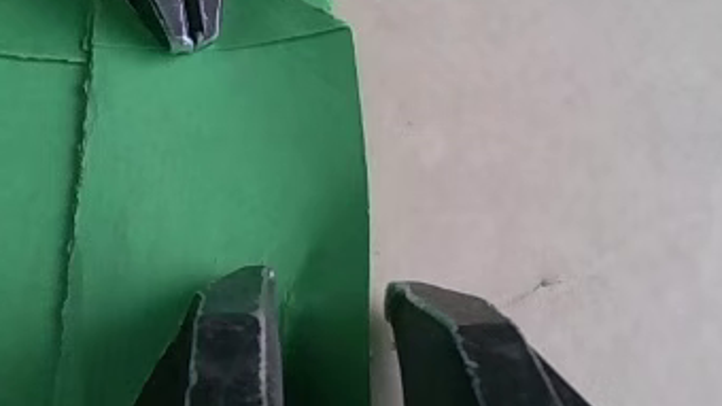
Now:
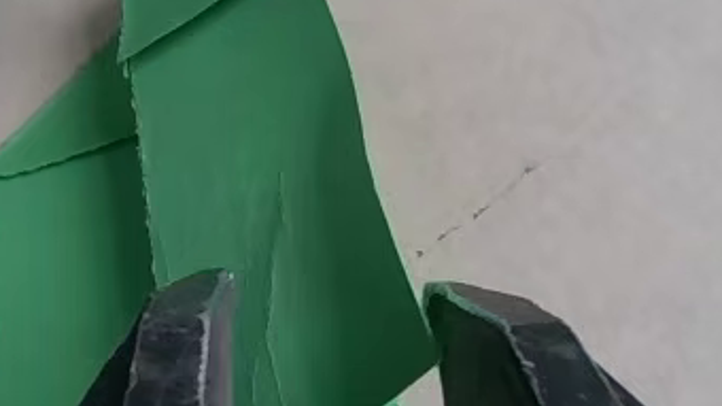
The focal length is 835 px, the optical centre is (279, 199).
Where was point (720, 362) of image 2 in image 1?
out of view
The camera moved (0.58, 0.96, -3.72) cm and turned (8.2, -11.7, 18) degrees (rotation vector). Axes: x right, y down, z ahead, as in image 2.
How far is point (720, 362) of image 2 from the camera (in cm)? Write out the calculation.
In image 1: out of view, so can't triangulate
Depth ≈ 11.4 cm
